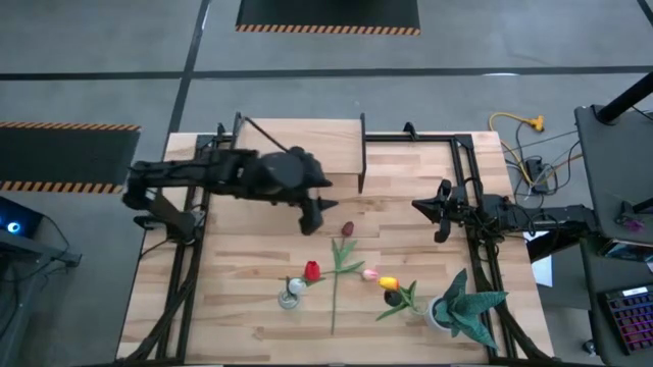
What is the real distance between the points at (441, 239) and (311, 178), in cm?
43.4
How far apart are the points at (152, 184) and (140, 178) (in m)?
0.023
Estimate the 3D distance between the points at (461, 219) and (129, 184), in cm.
77.7
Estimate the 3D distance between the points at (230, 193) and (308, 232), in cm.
16.3
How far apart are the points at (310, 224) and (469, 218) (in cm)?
48.4
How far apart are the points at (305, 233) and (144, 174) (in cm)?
31.9
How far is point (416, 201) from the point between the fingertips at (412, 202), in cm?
1.2
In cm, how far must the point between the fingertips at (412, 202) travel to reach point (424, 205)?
3.5
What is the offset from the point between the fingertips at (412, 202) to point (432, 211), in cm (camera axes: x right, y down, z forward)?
4.9, 2.4, -1.6
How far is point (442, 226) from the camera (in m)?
0.814
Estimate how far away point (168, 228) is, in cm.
88.3
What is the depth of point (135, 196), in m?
0.642
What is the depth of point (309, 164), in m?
0.590
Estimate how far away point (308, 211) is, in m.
0.603
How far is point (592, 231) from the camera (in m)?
0.867
